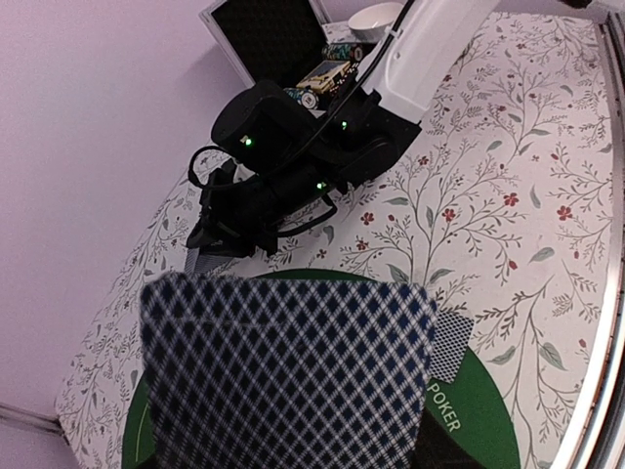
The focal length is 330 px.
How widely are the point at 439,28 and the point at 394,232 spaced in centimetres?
21.9

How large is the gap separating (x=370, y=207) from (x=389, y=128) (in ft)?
0.472

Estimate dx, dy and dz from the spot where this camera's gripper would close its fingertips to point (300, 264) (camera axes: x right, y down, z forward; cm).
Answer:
(-1.2, -1.1, 30.3)

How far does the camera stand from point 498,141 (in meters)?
0.360

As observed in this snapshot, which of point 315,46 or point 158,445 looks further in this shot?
point 315,46

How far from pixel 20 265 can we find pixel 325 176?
531mm

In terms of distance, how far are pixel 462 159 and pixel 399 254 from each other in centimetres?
14.6

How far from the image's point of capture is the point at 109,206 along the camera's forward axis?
53.6cm

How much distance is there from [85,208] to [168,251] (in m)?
0.178

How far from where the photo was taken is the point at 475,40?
19.04 inches

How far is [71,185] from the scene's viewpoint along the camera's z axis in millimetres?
470

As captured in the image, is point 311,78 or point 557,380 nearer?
point 557,380

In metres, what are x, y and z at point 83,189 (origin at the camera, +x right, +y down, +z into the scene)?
(-0.398, -0.072, 0.490)

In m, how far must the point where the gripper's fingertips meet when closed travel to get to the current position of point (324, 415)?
0.041

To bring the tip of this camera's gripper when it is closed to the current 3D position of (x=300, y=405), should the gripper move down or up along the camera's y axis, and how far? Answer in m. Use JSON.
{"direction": "up", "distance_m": 0.020}

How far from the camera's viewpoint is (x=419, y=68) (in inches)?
9.21

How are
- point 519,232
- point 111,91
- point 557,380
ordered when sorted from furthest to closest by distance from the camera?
point 111,91 → point 519,232 → point 557,380

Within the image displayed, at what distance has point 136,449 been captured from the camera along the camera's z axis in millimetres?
346

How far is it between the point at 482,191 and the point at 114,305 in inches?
23.98

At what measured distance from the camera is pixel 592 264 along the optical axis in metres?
0.240

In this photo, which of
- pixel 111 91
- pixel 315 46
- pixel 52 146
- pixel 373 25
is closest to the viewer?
pixel 52 146

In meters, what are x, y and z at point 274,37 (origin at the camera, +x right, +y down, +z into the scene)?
(-0.063, -0.344, 0.525)

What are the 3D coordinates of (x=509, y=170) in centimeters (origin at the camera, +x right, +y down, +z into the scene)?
(23.0, -6.9, 33.4)

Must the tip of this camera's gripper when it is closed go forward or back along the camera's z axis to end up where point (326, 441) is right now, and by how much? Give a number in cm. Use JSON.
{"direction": "back", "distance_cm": 3.8}

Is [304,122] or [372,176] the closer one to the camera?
[304,122]

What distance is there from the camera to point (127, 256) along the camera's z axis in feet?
1.918

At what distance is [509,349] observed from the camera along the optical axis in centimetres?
24.6
